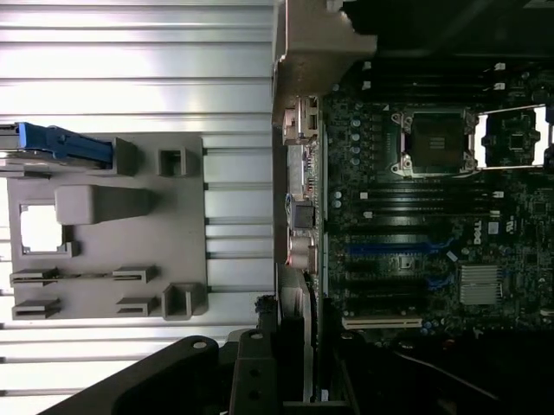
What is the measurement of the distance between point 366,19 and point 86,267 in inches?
15.04

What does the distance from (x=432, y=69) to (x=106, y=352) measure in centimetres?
49.3

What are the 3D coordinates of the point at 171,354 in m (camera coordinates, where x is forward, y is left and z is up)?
(0.094, 0.029, -0.040)

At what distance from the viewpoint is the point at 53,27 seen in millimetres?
378

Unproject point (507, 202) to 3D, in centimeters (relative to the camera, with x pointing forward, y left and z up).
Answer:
(38.1, -26.1, 1.0)

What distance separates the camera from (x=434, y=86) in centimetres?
37.0

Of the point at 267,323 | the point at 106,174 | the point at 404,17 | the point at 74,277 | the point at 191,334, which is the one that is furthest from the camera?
the point at 191,334

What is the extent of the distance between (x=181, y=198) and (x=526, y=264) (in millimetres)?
401

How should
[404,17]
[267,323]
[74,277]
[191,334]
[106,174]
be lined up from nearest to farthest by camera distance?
[267,323] < [404,17] < [106,174] < [74,277] < [191,334]

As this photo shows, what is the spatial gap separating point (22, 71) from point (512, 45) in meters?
0.527

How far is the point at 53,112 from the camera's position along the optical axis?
0.383 meters

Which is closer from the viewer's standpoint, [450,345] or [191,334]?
[450,345]

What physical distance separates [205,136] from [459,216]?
0.299 m

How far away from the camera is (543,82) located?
14.65 inches

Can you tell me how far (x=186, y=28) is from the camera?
0.379 metres

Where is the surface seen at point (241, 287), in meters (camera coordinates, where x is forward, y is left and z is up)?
(0.397, 0.040, -0.088)

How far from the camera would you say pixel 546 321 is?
389mm

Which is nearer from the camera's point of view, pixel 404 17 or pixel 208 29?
pixel 404 17

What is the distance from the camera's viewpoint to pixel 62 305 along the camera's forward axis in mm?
387

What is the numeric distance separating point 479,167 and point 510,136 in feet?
0.186

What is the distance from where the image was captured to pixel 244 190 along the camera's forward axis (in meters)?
0.390

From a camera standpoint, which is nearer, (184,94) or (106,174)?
(106,174)

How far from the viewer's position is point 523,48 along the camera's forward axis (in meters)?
0.350
